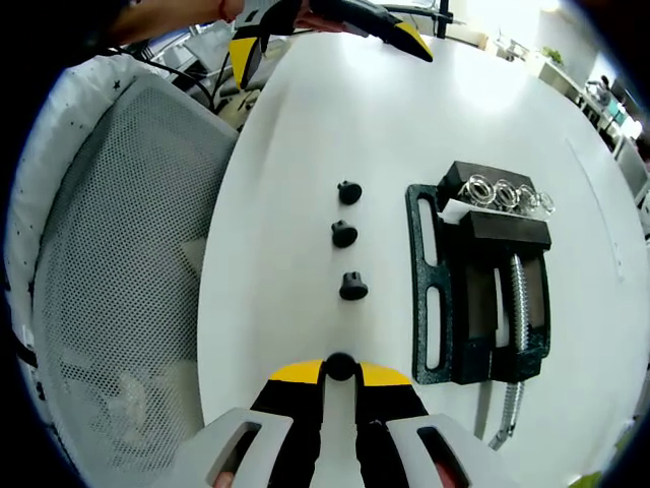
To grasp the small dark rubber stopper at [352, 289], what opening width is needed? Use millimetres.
About 16mm.
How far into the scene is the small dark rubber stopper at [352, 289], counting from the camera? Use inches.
About 5.3in.
